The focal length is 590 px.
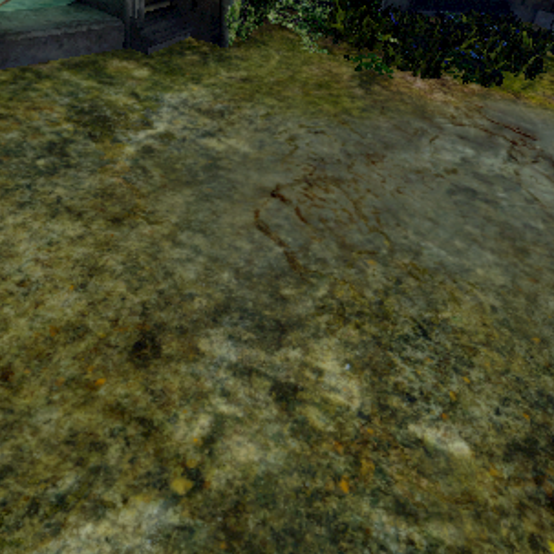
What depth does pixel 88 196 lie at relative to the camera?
4034mm

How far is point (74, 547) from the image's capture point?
2.44 m

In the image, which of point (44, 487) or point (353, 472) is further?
point (353, 472)

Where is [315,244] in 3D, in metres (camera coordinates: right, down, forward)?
(0.27, -0.26, 4.07)

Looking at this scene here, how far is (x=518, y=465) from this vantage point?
301 cm

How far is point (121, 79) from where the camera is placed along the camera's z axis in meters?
5.75

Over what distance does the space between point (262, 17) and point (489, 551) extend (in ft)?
20.8

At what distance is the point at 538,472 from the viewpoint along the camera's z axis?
300 cm

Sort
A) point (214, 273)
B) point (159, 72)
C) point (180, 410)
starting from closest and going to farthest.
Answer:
point (180, 410) → point (214, 273) → point (159, 72)

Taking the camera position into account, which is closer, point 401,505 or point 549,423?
point 401,505

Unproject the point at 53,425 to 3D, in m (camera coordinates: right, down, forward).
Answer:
(-0.96, 0.60, 2.77)

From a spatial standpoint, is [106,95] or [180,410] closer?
[180,410]

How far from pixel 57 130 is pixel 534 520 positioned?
13.8 feet

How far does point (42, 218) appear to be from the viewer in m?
3.75

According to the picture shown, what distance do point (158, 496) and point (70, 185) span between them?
2.34 m

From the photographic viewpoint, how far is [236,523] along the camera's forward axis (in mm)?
2573

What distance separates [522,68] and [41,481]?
7.65 meters

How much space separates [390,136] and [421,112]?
88 cm

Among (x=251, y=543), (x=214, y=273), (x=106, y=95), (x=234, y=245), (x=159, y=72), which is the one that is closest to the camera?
(x=251, y=543)

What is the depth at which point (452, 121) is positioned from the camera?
6.15m

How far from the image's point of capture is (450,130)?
596 centimetres

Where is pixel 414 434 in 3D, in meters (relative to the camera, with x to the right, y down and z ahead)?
(0.68, 0.73, 3.07)

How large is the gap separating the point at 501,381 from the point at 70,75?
4.73 m
